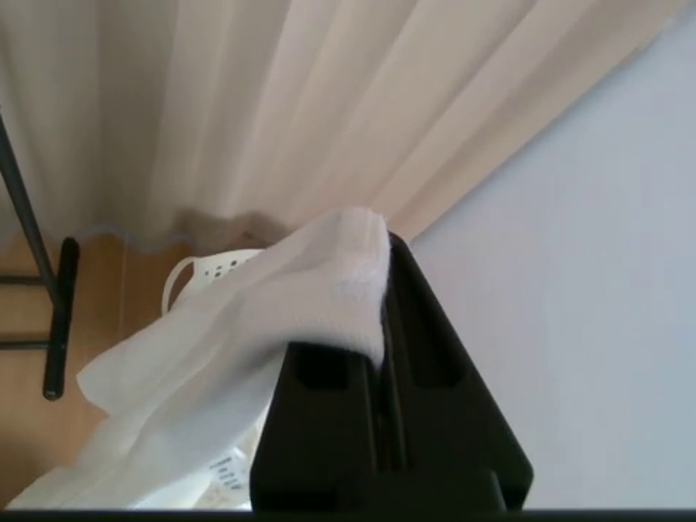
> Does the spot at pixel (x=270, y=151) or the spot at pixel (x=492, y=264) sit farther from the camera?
spot at pixel (x=492, y=264)
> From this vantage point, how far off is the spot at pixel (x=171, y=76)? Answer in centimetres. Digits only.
75.6
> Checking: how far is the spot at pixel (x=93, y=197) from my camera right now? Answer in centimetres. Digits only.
111.8
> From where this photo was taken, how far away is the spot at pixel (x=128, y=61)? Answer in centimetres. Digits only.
74.5
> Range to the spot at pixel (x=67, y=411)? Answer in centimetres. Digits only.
105.1
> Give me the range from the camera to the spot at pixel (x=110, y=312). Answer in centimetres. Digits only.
117.5
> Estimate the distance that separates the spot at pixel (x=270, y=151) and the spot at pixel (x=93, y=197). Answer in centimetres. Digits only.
47.6
